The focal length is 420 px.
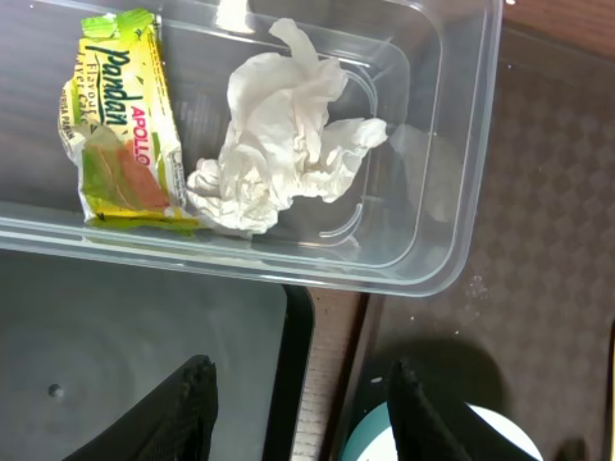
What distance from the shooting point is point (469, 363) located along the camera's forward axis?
26.9 centimetres

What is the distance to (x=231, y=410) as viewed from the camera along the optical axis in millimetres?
249

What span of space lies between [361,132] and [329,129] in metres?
0.018

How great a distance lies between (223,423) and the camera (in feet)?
0.815

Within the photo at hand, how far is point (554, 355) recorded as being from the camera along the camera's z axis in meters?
0.277

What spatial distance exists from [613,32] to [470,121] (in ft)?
0.692

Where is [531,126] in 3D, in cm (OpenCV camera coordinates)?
(14.6, -6.8, 27.3)

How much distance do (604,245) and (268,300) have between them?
228 mm

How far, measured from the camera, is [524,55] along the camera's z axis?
0.272 m

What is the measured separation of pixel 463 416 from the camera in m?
0.065

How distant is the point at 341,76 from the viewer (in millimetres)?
198

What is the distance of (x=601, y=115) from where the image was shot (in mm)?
281

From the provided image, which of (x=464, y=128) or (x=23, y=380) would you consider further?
(x=23, y=380)

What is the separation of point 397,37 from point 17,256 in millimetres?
256

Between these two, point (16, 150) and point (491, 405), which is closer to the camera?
point (16, 150)

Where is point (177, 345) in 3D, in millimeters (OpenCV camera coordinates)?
(-77, 68, 244)

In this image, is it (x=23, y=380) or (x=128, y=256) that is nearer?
(x=128, y=256)

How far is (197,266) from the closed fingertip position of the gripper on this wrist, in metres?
0.071

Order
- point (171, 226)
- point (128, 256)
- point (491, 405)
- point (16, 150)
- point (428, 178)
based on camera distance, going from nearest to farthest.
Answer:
point (128, 256) → point (428, 178) → point (171, 226) → point (16, 150) → point (491, 405)

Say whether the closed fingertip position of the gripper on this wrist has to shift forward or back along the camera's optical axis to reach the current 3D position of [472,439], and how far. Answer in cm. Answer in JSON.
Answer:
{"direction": "back", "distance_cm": 3.7}

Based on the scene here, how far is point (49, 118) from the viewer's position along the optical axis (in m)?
0.234

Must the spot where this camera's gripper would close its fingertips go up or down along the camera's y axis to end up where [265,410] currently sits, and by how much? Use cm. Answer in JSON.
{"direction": "down", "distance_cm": 7.6}

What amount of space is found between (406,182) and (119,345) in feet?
0.611

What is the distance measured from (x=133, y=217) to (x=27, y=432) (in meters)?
0.147

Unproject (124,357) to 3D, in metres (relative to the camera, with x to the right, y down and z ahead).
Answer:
(-0.107, 0.075, 0.240)

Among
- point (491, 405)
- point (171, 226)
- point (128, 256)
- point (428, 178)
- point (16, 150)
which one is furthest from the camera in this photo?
point (491, 405)

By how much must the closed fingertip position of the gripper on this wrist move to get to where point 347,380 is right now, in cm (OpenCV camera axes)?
(2.8, 6.0, 16.4)
